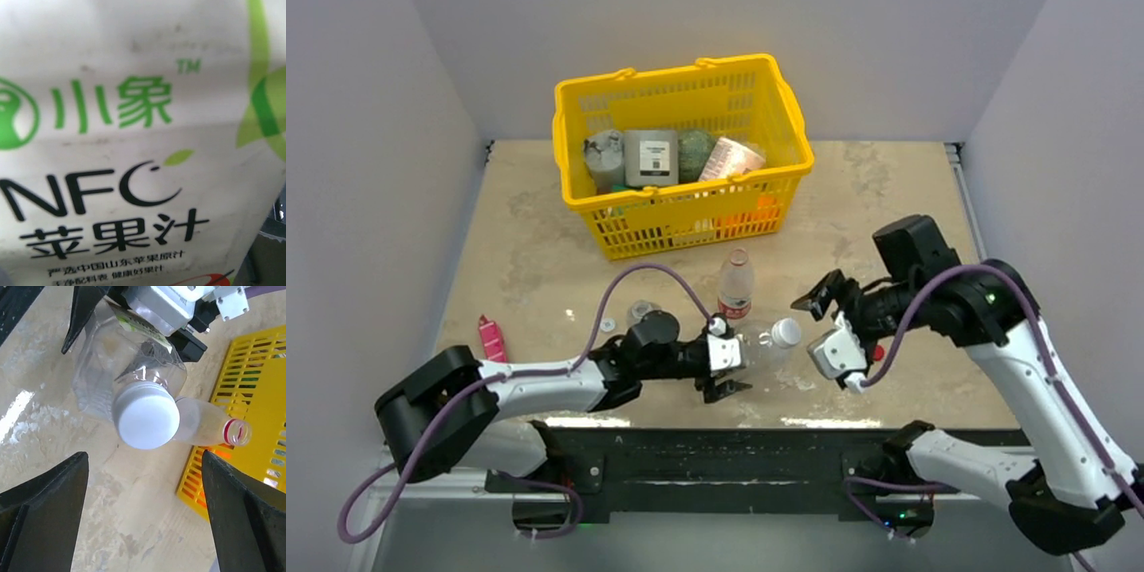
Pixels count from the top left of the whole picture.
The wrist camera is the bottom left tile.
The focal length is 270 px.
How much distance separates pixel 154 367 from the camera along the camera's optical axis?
20.0 cm

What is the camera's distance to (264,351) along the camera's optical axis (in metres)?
0.509

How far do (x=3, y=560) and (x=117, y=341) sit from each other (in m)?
0.156

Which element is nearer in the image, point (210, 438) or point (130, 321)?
point (130, 321)

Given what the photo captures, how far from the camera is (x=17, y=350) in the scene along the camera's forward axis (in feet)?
1.174

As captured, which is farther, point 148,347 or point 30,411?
point 30,411

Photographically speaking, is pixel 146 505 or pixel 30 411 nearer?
pixel 30 411

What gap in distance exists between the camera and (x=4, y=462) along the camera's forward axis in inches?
14.80

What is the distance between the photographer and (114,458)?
1.573ft

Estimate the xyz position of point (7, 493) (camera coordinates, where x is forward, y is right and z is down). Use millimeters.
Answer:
(90, -46, 22)

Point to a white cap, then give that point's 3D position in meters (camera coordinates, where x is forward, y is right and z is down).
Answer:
(146,416), at (0.155, 0.002, -0.007)

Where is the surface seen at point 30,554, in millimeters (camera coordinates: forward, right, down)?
(78, -33, 37)

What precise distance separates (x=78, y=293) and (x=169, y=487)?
1.448ft

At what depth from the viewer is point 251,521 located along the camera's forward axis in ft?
0.258

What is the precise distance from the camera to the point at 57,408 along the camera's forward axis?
1.323 feet

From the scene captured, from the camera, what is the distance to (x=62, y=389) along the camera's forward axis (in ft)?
1.319

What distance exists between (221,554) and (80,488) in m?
0.072

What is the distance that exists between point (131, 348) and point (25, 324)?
0.238 meters
